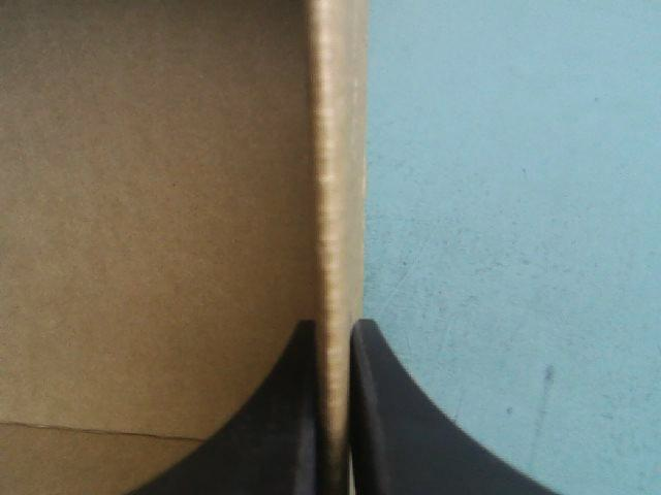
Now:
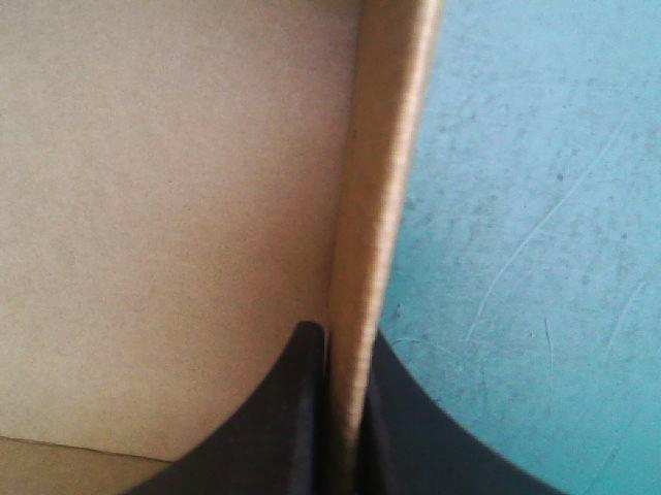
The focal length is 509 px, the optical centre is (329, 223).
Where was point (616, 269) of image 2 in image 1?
[434, 305]
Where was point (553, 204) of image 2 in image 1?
[400, 274]
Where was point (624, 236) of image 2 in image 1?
[435, 289]
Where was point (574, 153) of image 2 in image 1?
[406, 250]
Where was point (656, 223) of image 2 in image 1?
[449, 282]
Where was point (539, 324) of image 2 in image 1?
[400, 334]
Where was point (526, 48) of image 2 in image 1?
[380, 207]
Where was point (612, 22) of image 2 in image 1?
[415, 196]
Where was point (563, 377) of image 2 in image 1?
[416, 364]
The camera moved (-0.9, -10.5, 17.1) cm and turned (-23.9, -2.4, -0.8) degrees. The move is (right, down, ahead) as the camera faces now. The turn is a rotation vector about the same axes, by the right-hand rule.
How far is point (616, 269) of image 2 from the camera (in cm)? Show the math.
In image 1: (434, 305)
Lens distortion: small
Without the rotation = (434, 305) rotated by (23.9, 2.4, 0.8) degrees = (459, 90)
Shift in y = 90 - 269 = -179 px
Pixels from centre = 90 - 223 = -133 px
Depth = (focal length * move down - pixels from centre * move ahead) / shift = (509 * (-10.5) - (-133) * 17.1) / (-179) = (-5344.5 - (-2274.3)) / (-179) = -3070.2 / (-179) = 17.2 cm
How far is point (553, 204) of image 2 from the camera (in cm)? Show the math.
In image 1: (400, 274)
Lens distortion: small
Without the rotation = (400, 274) rotated by (23.9, 2.4, 0.8) degrees = (427, 57)
Shift in y = 57 - 204 = -147 px
Pixels from centre = 57 - 223 = -166 px
Depth = (focal length * move down - pixels from centre * move ahead) / shift = (509 * (-10.5) - (-166) * 17.1) / (-147) = (-5344.5 - (-2838.6)) / (-147) = -2505.9 / (-147) = 17.0 cm
